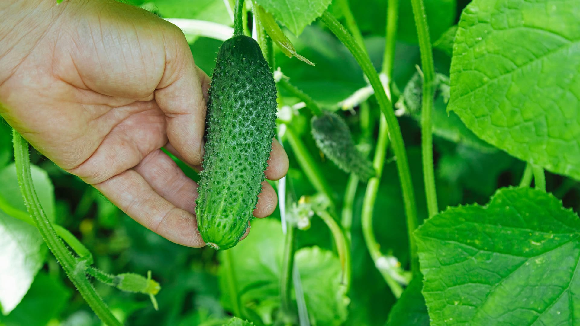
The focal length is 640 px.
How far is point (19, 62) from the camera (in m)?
0.316
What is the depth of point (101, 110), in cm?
35.7
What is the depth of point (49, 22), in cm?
31.9
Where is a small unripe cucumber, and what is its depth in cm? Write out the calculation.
Pixel: (235, 141)
Endpoints: (221, 247), (247, 37)
Size in pixels = √((247 - 221)² + (247 - 37)²) = 212 px
Physical size ≈ 10.2 cm
Depth = focal length × physical size / size in pixels = 640 × 10.2 / 212 = 30.8 cm
